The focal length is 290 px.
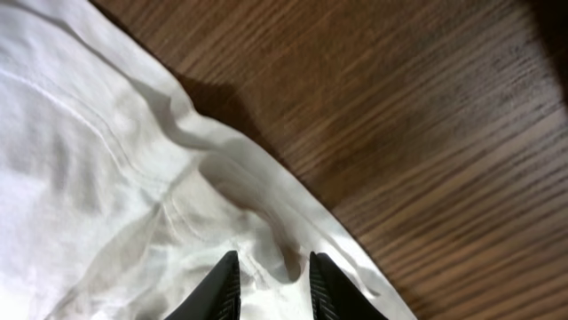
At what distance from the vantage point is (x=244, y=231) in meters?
0.111

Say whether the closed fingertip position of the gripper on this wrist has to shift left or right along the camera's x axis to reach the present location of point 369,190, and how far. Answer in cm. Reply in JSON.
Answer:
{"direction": "right", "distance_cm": 3.2}

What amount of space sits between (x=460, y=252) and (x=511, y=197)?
0.027m

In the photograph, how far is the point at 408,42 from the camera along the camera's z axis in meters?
0.085

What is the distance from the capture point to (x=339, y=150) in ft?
0.325

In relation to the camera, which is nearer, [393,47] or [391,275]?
[393,47]

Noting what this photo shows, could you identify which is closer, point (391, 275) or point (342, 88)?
point (342, 88)

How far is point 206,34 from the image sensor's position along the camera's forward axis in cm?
9.0

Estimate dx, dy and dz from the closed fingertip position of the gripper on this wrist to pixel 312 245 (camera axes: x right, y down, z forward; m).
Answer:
(0.013, -0.001, 0.019)

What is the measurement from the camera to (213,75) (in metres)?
0.095

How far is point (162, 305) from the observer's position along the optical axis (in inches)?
5.11

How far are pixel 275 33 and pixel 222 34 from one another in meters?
0.017

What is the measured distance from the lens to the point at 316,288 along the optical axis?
0.277 ft

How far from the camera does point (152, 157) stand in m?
0.105

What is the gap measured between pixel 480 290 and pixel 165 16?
15.2cm

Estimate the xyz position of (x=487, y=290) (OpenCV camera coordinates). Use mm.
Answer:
(82, 52, 113)

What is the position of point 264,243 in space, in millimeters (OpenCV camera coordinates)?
(-6, 33, 112)

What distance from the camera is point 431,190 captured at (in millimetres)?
100

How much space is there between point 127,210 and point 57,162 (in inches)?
1.27

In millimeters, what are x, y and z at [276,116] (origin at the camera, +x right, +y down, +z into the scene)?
(-2, -14, 97)

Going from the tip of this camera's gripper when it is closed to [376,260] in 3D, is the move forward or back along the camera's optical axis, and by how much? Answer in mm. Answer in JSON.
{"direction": "forward", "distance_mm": 19}

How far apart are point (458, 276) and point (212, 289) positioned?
0.322 ft

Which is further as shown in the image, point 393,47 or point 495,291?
point 495,291

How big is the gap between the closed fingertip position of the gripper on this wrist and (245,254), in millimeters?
24
